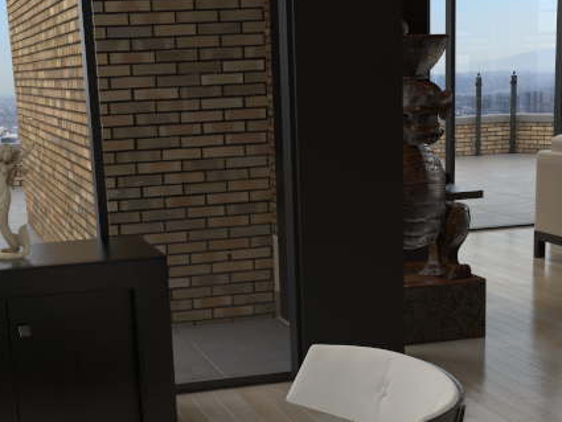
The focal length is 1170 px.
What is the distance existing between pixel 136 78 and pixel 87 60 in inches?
9.0

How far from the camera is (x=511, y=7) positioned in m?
9.84

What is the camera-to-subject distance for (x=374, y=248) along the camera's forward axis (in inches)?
209

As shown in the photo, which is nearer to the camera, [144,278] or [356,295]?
[144,278]

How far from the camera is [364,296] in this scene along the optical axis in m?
5.33

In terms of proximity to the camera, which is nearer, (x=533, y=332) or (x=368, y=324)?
(x=368, y=324)

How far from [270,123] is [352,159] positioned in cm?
39

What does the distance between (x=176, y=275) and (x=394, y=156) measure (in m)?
1.10

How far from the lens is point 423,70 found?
607cm

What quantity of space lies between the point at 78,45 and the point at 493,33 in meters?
5.53

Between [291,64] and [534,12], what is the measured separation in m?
5.23

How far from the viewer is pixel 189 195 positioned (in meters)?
5.15

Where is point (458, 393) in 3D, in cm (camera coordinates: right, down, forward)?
(40, 41, 262)

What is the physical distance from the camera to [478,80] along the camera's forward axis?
9.82 m

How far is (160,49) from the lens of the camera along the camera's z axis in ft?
16.6

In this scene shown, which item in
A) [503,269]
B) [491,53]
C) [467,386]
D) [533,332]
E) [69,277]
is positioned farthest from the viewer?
[491,53]

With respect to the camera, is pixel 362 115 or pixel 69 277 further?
pixel 362 115

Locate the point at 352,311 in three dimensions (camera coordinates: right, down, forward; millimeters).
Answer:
(325, 454, 5319)

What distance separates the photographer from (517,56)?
990 centimetres

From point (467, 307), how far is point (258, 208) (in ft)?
4.56

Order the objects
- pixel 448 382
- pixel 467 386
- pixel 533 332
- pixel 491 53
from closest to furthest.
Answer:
pixel 448 382 → pixel 467 386 → pixel 533 332 → pixel 491 53

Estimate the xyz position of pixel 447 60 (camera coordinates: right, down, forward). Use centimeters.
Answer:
(133, -118, 973)

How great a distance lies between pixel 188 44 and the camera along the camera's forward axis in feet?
16.7
